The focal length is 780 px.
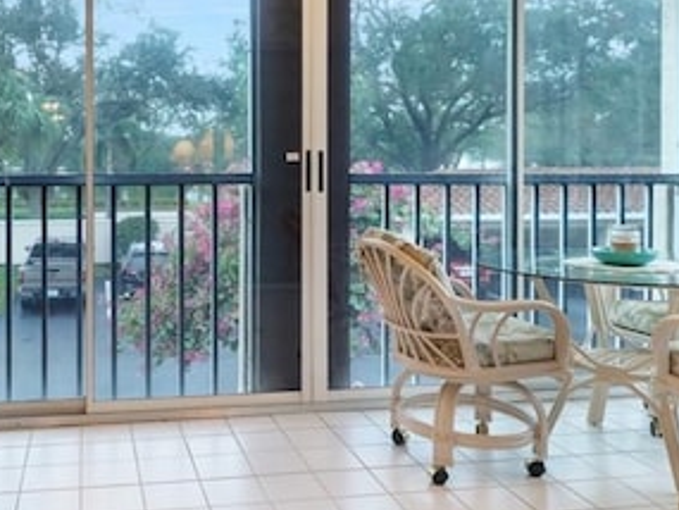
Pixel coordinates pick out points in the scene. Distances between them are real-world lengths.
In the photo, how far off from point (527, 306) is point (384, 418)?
3.41ft

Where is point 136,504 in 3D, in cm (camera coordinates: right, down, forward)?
(-66, 80, 254)

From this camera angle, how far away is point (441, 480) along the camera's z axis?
2.83m

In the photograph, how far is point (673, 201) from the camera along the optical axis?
409 cm

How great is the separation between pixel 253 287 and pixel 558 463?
1406 millimetres

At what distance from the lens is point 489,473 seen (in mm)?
2966

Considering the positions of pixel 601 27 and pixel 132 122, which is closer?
pixel 132 122

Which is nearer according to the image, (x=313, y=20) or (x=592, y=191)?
(x=313, y=20)

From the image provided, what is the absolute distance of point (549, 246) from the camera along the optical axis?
4040mm

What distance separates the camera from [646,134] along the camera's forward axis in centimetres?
401

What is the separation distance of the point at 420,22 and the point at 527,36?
0.53 meters

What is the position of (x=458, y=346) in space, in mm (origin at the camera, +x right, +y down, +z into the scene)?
(395, 305, 2821)

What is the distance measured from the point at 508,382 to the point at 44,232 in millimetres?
1977

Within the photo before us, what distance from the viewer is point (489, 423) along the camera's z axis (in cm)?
335

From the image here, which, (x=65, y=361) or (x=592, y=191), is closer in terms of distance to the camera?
(x=65, y=361)

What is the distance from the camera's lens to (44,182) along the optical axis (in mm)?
3190

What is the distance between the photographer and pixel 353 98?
139 inches

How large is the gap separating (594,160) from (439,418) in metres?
1.73

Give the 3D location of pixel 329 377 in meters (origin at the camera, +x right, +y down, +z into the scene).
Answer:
(-0.06, 0.55, 3.65)

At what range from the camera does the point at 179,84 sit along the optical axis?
10.8 ft

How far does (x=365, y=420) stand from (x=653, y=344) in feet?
4.06
